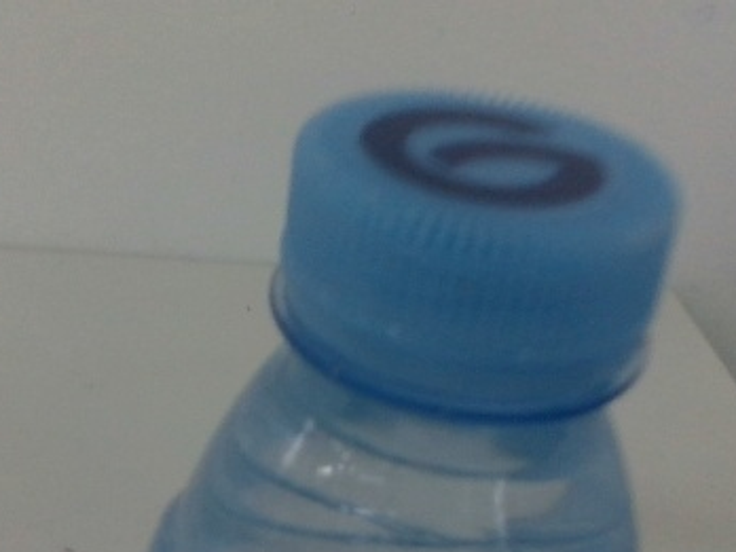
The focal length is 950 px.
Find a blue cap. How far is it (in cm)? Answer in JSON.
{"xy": [479, 229], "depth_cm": 36.8}
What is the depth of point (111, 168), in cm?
35.4
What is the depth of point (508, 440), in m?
0.312
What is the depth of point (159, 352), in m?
0.328
